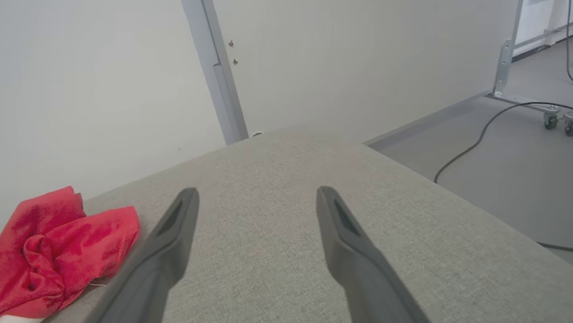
depth of the garment near column 40, row 264: 21 cm
point column 371, row 322 observed depth: 7 cm
est. distance the garment near column 40, row 264 to point column 232, row 248: 16 cm
